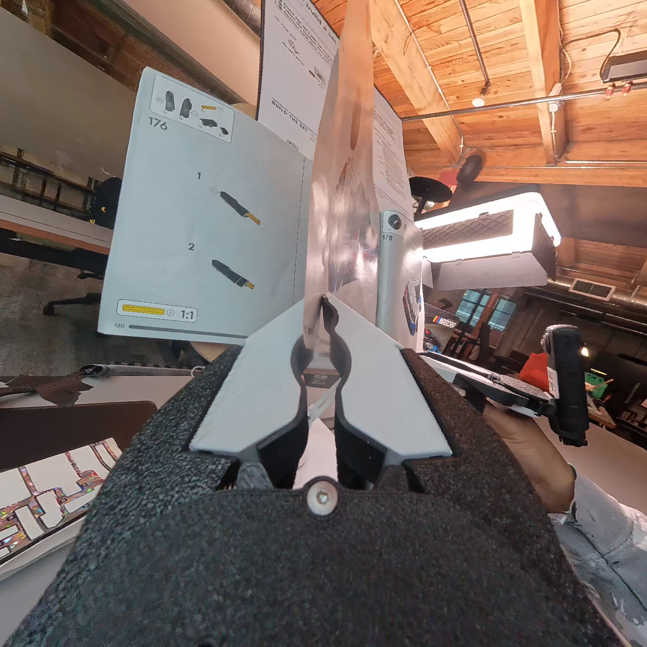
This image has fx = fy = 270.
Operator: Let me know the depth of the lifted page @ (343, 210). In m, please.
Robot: 0.144
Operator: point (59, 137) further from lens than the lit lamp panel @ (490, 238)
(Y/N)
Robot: Y.
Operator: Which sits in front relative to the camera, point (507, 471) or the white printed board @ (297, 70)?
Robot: point (507, 471)
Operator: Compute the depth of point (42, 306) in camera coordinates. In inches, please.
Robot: 72.9
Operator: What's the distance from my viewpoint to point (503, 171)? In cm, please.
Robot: 376.6
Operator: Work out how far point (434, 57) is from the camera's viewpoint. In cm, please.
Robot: 288.2
